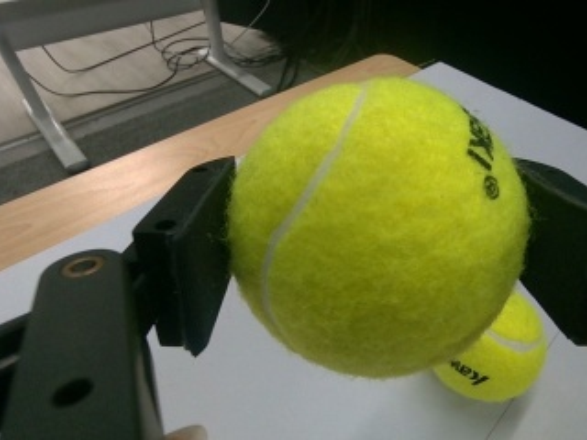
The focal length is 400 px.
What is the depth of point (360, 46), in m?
1.477
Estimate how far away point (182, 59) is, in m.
1.936
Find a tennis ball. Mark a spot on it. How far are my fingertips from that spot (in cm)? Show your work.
Where the fingertips would meet: at (361, 202), depth ~ 10.8 cm
Tennis ball: at (492, 373), depth ~ 20.2 cm
Forward = object depth - fingertip depth = 20.2 - 10.8 = 9.4 cm
Right of the fingertips ~ 7.1 cm
Down from the fingertips ~ 8.3 cm
Straight-line distance = sqrt(forward**2 + right**2 + down**2) = sqrt(9.4**2 + 7.1**2 + 8.3**2) = 14.4 cm
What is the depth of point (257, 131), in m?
0.454
